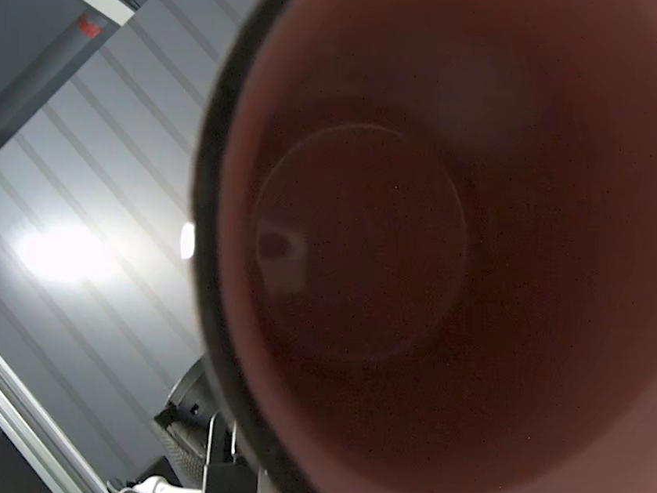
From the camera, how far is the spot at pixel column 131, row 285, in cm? Around 81.7 centimetres.
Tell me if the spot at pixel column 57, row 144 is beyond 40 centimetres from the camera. yes
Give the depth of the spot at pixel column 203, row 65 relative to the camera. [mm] Somewhere near 793 millimetres.
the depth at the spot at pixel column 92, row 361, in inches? 32.7 inches or so.
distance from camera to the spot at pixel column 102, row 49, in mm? 826 millimetres, roughly.
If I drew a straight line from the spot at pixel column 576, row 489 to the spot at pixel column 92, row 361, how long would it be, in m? Close to 0.846 metres.
